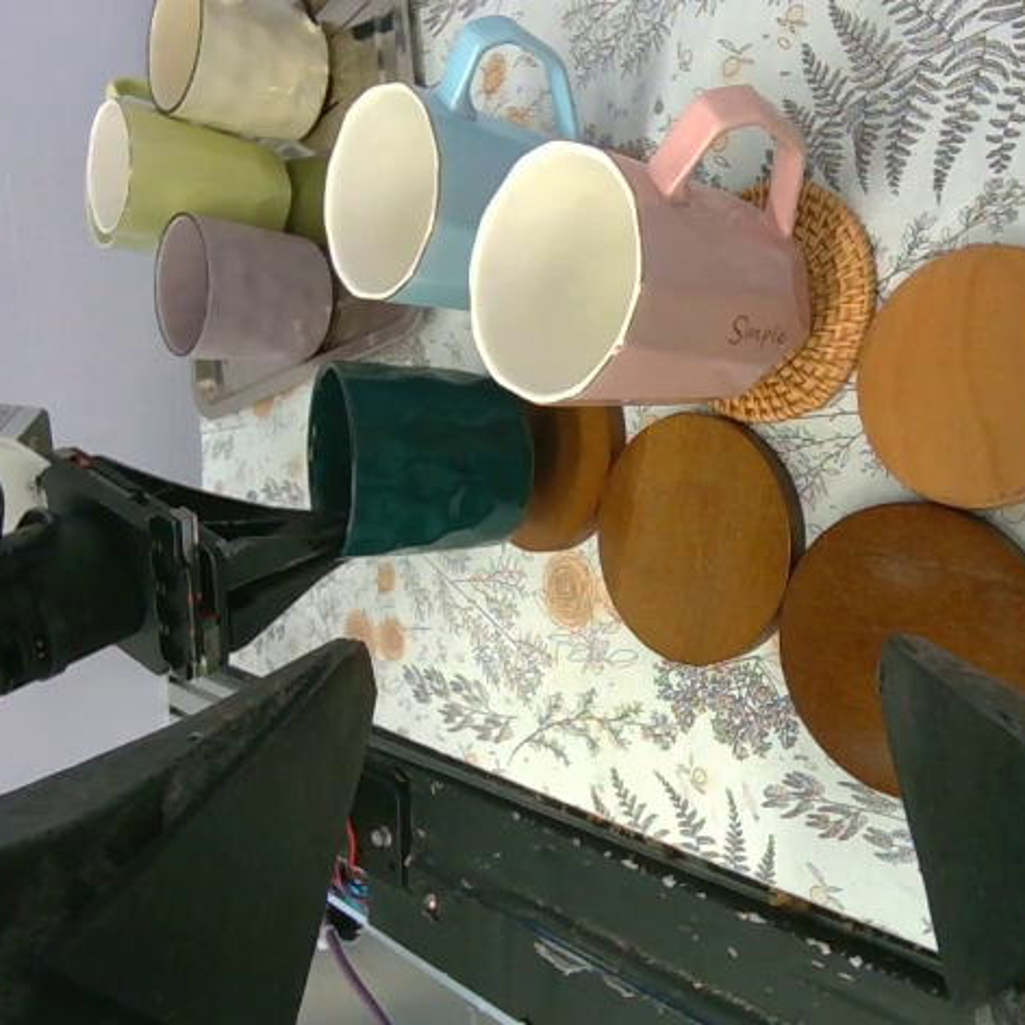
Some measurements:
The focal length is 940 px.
Of the blue mug seen at 426,153 and the mauve mug seen at 239,276, the one with the larger depth is the mauve mug.
The mauve mug seen at 239,276 has a width of 3.2 in.
The physical length of the mauve mug seen at 239,276 comes to roughly 4.4 in.
From the lens, the woven coaster seen at 795,389 is about 14.7 in away.
